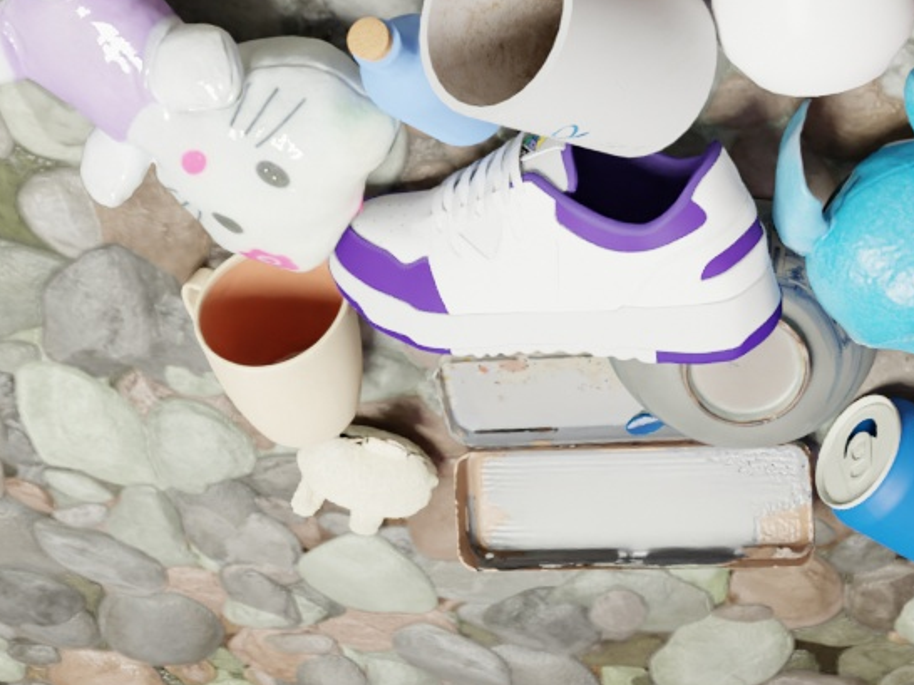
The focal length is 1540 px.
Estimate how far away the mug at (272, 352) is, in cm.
85.5
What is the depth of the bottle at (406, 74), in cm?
69.4
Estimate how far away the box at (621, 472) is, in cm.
90.4
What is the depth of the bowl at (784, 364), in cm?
80.2
